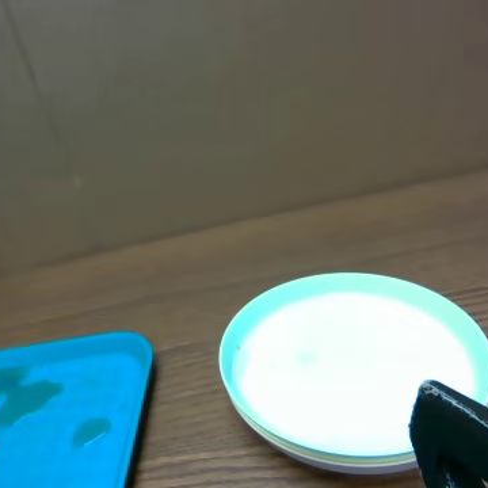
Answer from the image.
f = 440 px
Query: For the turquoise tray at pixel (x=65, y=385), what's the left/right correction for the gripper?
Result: Close to 12.1 centimetres to the left.
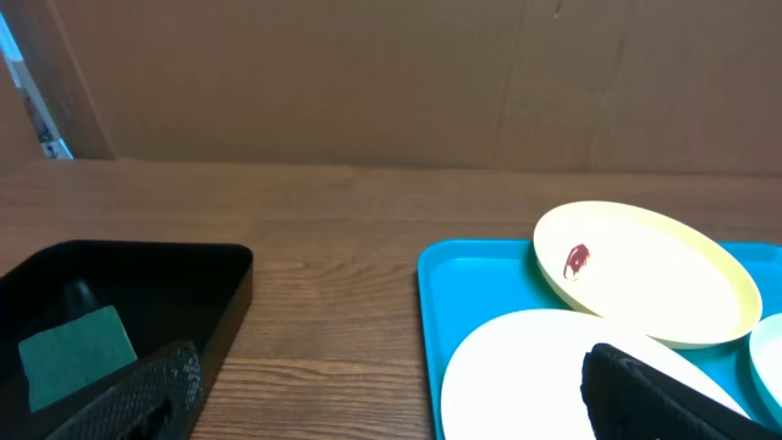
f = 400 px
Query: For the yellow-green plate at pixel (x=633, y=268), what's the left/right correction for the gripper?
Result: Close to 23.6 centimetres to the right.
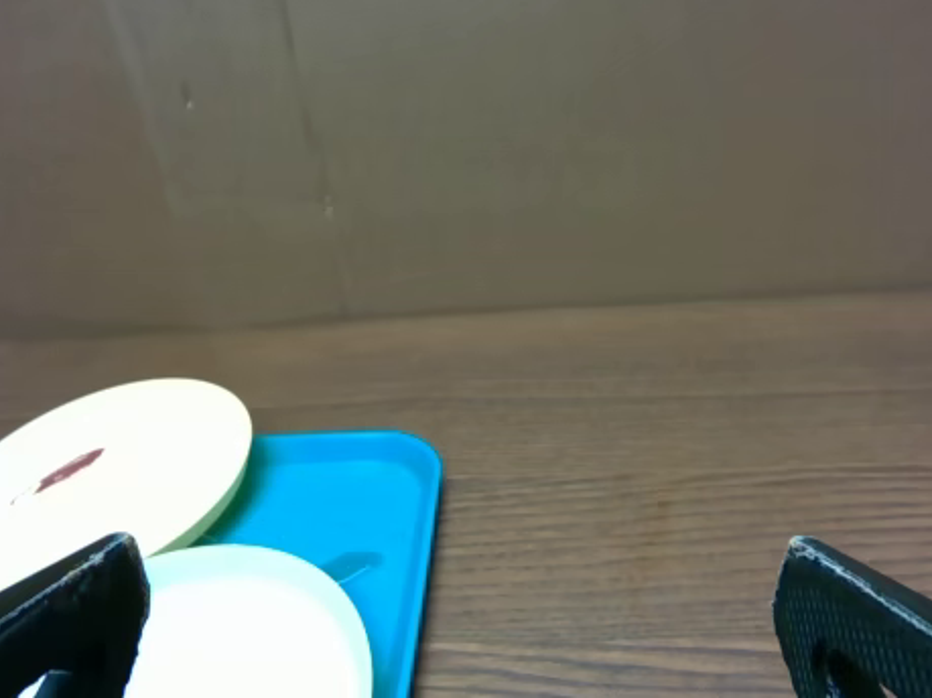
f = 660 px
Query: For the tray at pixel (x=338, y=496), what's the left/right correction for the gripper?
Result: Close to 7.3 centimetres to the left.
